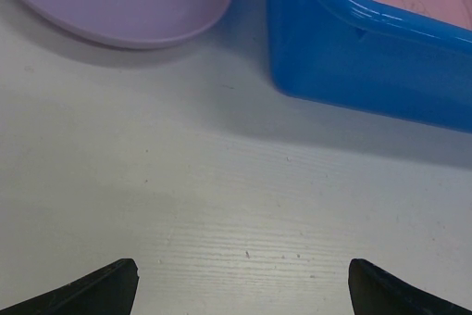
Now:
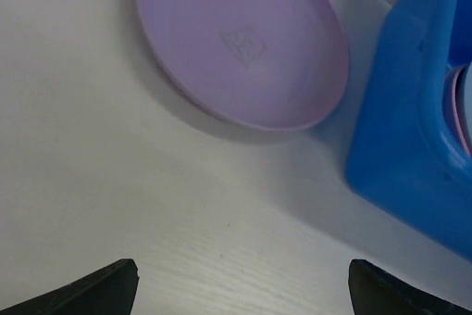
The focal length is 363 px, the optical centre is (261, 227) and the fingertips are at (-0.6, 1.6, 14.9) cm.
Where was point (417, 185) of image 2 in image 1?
[338, 54]
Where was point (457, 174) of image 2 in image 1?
[366, 24]
